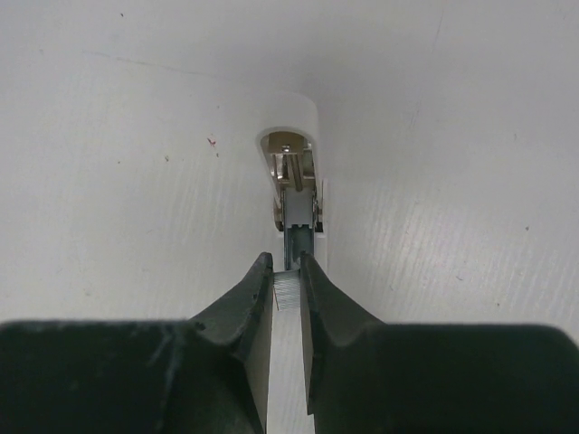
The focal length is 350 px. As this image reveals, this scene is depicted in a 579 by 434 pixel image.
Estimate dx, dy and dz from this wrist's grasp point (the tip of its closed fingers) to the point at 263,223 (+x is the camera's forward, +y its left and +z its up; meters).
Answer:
(0.045, 0.014, 0.015)

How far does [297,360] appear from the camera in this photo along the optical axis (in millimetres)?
200

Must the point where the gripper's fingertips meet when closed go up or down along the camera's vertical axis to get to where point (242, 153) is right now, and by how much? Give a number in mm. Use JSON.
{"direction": "up", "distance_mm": 54}

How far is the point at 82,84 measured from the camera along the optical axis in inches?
7.82

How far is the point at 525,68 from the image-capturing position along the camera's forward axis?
168 millimetres

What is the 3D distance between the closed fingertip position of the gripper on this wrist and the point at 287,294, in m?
0.02

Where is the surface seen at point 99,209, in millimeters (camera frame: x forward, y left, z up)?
(206, 113, 6)

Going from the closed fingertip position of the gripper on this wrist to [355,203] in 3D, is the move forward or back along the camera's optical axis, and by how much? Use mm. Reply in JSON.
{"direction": "forward", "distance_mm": 37}

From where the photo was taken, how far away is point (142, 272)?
207 mm

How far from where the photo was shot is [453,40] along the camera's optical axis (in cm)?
17.1

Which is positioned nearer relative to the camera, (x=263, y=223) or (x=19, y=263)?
(x=263, y=223)

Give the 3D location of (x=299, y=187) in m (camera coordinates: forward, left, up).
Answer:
(0.162, -0.004, 0.015)

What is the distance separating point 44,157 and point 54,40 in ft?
0.22

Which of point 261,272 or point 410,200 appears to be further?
point 410,200

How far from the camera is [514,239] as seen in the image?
7.00 inches

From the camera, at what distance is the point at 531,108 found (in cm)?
17.0

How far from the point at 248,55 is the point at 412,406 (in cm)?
18.9

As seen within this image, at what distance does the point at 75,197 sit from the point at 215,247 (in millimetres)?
90

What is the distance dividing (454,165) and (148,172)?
6.50 inches

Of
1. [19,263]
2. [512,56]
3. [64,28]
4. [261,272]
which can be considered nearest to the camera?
[261,272]

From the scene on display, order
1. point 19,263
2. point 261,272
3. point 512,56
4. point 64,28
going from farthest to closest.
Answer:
point 19,263 > point 64,28 > point 512,56 > point 261,272

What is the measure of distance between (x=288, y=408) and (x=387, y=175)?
0.473 feet

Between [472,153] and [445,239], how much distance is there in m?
0.04

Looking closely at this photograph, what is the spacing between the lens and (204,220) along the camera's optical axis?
0.20m

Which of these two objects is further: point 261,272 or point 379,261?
point 379,261

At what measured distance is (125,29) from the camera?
0.629ft

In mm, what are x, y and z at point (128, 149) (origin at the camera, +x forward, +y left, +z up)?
(199, 93, 40)
